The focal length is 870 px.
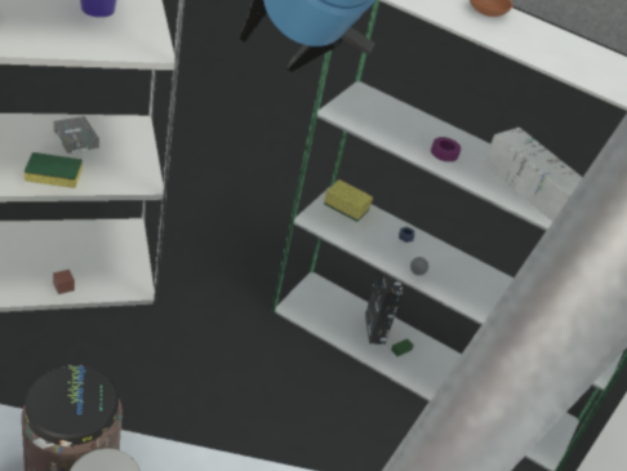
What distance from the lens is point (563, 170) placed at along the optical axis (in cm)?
158.4

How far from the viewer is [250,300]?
2.087 metres

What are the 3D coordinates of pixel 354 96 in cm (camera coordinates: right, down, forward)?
(8.3, -28.5, 178.0)

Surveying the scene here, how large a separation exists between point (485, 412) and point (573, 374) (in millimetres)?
60

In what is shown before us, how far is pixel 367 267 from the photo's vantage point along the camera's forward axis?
2245 millimetres

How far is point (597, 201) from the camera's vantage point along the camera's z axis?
34.3 cm

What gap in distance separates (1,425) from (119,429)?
15.2 centimetres

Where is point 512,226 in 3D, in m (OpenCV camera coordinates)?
(0.572, -0.026, 2.487)

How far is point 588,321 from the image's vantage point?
1.221ft

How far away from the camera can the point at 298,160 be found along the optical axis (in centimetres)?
254.1

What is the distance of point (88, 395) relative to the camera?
774mm

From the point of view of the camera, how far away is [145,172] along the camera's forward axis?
1858 mm

